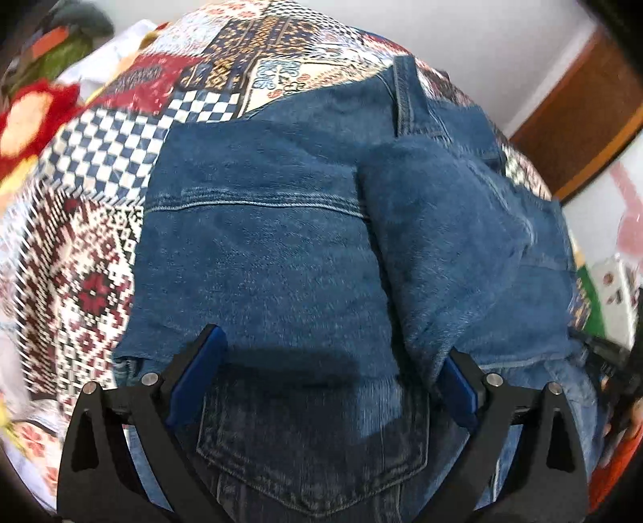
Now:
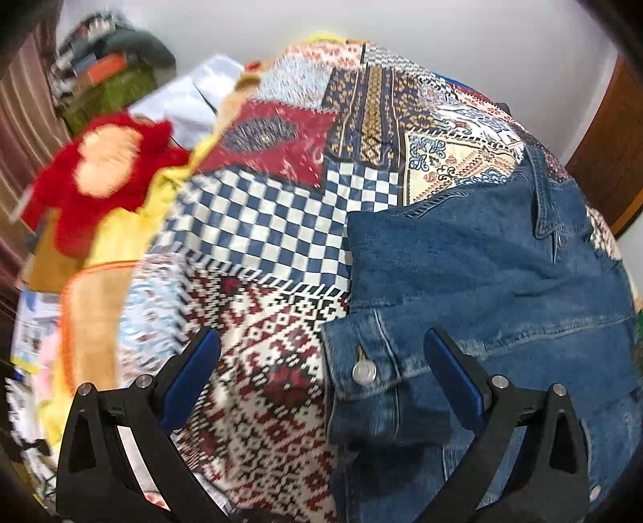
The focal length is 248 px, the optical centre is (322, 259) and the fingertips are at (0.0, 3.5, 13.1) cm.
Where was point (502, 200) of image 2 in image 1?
[342, 98]
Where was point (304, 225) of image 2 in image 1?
[138, 148]
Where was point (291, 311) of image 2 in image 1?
[108, 222]
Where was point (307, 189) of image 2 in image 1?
[147, 116]
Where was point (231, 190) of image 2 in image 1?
[85, 125]
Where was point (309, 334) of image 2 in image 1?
[116, 242]
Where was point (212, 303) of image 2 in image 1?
[53, 218]
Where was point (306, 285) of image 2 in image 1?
[126, 199]
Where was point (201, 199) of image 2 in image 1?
[62, 135]
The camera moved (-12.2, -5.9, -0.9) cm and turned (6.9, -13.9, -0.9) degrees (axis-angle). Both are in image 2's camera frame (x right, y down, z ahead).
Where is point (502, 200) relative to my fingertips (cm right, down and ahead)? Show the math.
Match in image 1: (342, 98)
Lens distortion: too large to triangulate
Estimated depth ≈ 20.3 cm
Right of the camera ≈ 18.9 cm
Down from the camera ≈ -6.2 cm
From the fingertips = (right, down, depth) - fingertips = (18.9, -6.2, 20.3) - (0.0, 3.5, 13.1) = (18.9, -9.7, 7.2) cm
Between the fingers? no
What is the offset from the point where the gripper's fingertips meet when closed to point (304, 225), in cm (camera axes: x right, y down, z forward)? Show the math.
Match in image 1: (138, 148)
Lens distortion: too large to triangulate
Estimated depth ≈ 24.6 cm
Right of the camera = (x - centre x) * depth / focal length = (304 - 322) * 24.6 / 248 = -1.8 cm
Down from the camera = (y - centre y) * depth / focal length = (225 - 259) * 24.6 / 248 = -3.4 cm
From the fingertips = (right, down, depth) - fingertips = (-1.8, -3.4, 24.6) - (0.0, 3.5, 13.1) = (-1.8, -6.9, 11.5) cm
Between the fingers? no
